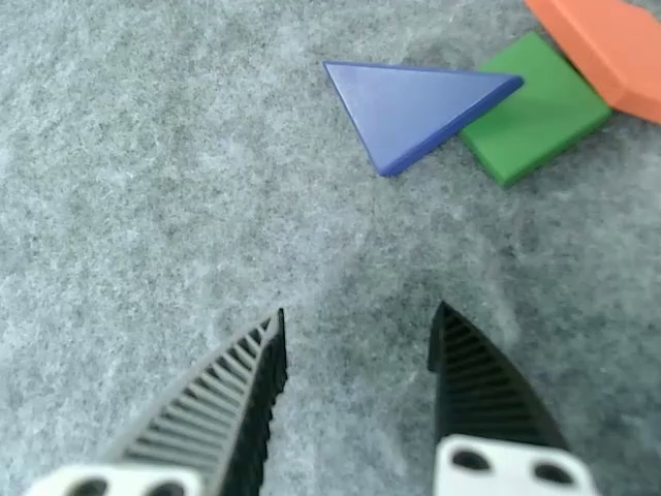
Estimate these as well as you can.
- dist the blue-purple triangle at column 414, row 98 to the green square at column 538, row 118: 37mm
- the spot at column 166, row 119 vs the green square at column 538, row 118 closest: the green square at column 538, row 118
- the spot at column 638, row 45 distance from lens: 131mm
